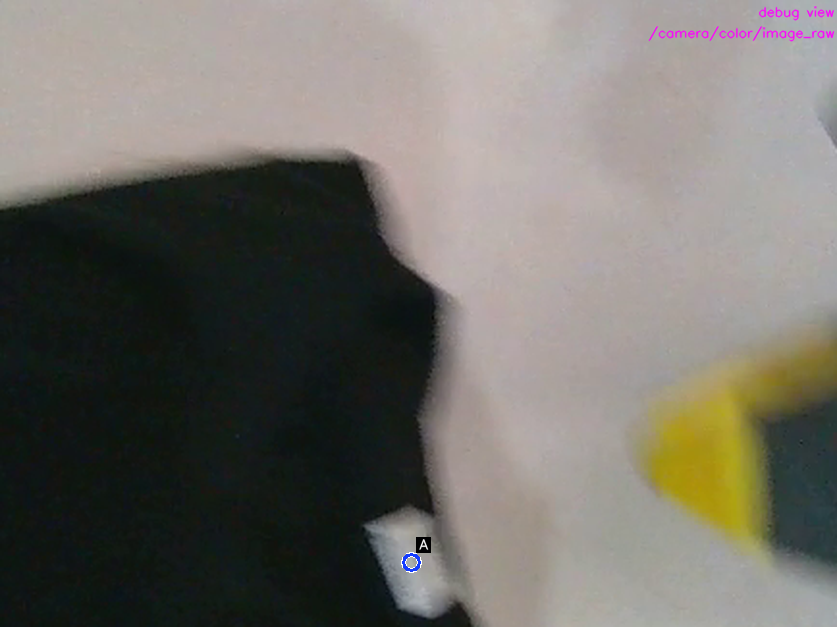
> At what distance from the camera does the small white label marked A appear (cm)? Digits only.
22
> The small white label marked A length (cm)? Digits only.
3
